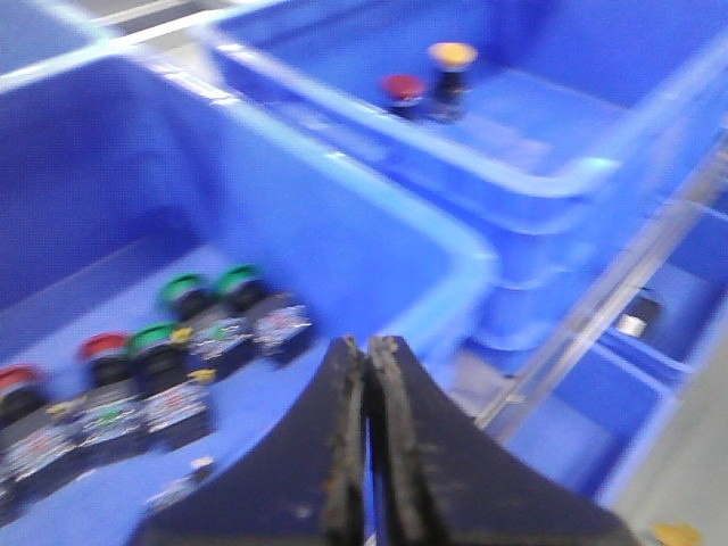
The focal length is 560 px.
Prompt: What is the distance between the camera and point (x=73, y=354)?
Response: 402 millimeters

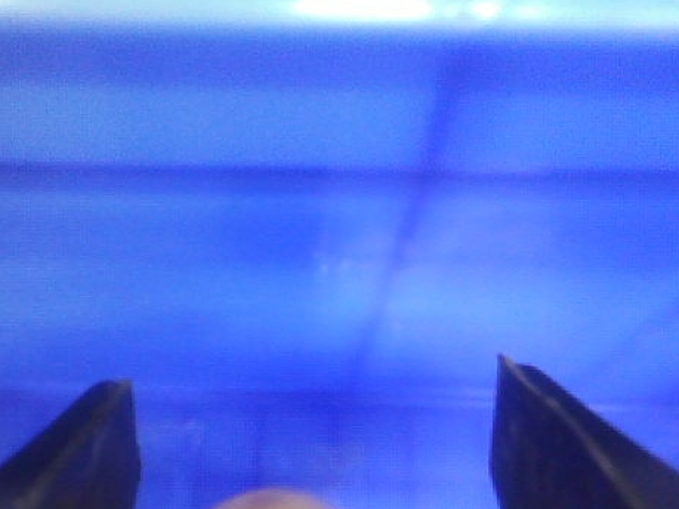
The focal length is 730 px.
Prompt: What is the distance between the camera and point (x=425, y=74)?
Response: 98 millimeters

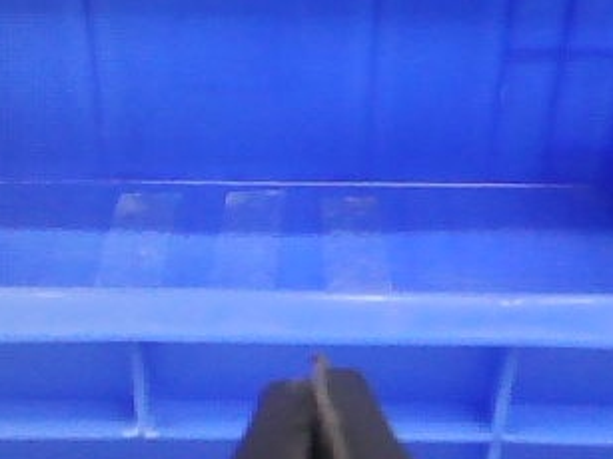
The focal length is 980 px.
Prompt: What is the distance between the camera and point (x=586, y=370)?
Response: 187 millimeters

